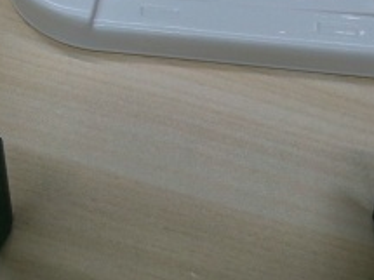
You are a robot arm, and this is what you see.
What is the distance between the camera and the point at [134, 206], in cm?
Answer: Around 9.8 centimetres
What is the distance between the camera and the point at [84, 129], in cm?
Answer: Around 10.7 centimetres
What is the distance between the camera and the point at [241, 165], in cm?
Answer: Around 10.5 centimetres
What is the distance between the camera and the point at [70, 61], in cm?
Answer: Around 11.7 centimetres
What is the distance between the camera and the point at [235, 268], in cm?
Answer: Around 9.4 centimetres
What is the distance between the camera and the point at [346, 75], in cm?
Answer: Around 12.1 centimetres
